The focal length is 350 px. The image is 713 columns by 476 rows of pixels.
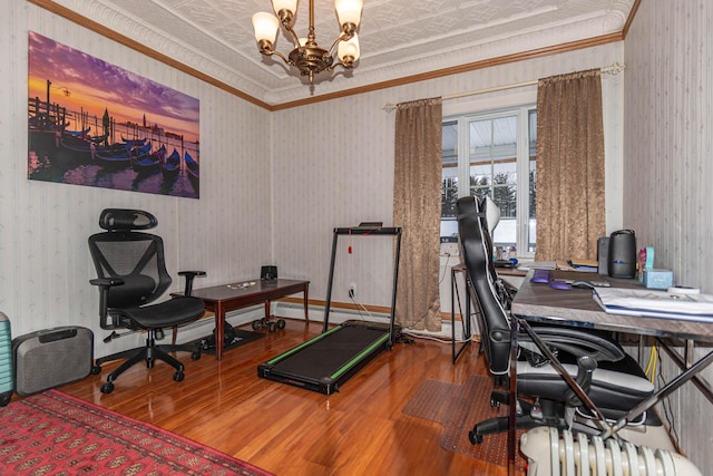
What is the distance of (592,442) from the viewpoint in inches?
44.5

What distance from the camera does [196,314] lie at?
105 inches

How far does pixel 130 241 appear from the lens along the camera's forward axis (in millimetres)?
2762

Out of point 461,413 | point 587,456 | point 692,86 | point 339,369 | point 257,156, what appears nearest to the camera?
point 587,456

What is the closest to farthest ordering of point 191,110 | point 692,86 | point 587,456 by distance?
point 587,456 < point 692,86 < point 191,110

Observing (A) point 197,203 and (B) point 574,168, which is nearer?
(B) point 574,168

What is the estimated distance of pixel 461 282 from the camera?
11.6 ft

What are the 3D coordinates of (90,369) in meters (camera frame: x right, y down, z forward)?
(-1.96, 0.97, 2.54)

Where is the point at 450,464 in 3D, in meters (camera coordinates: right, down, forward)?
(0.44, 1.07, 1.63)

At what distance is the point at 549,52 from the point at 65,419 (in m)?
4.52

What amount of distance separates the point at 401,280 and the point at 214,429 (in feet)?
7.43

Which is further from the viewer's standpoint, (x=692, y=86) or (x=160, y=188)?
(x=160, y=188)

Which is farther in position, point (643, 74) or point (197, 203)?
point (197, 203)

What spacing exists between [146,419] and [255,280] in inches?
84.5

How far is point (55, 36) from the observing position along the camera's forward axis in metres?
2.53

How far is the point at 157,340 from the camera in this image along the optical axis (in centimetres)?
320

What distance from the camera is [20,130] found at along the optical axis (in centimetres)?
239

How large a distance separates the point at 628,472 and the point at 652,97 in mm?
2226

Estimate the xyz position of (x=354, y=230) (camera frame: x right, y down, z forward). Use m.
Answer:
(-0.02, -0.08, 3.68)

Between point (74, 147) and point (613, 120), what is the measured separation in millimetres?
4364

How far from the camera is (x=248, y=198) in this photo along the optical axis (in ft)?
14.0

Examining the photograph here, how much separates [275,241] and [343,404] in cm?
279

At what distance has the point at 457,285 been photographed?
343 centimetres
